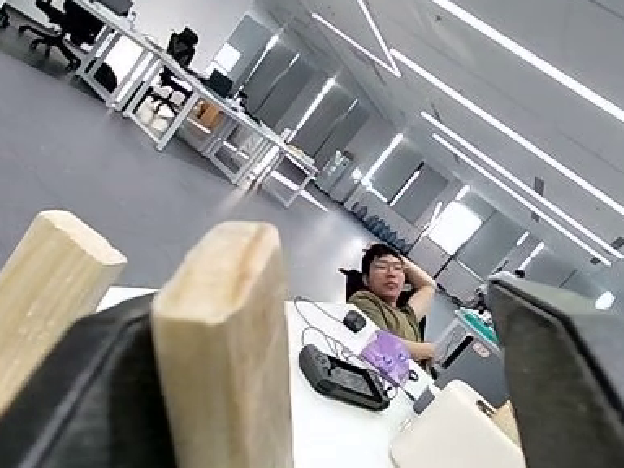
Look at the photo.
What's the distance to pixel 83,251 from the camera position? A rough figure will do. About 0.22 m.
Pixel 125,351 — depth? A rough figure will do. About 0.07 m.
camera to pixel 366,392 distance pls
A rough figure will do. About 0.83 m.
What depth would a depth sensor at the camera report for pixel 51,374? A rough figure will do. About 0.06 m.
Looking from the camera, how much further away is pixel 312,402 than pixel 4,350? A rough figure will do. About 0.50 m.
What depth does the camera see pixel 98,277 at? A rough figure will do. About 0.22 m.
